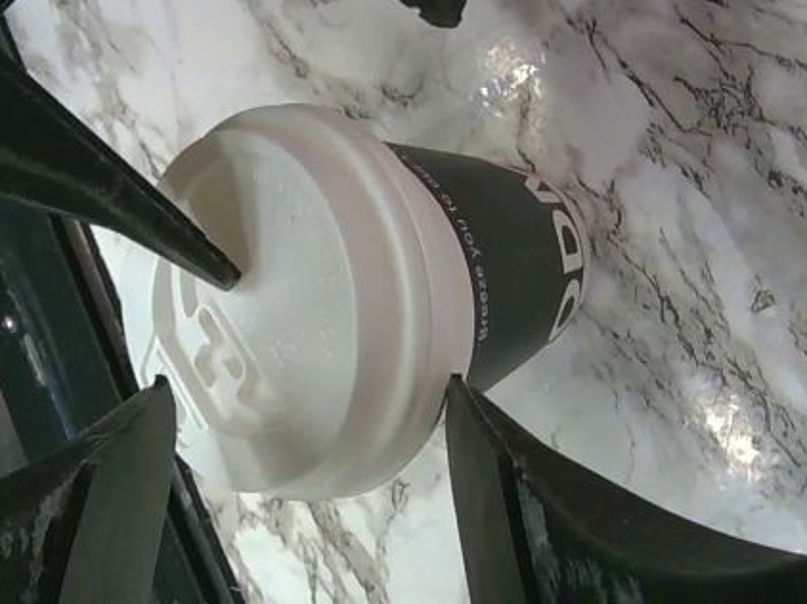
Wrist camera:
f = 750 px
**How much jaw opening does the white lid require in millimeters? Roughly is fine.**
74

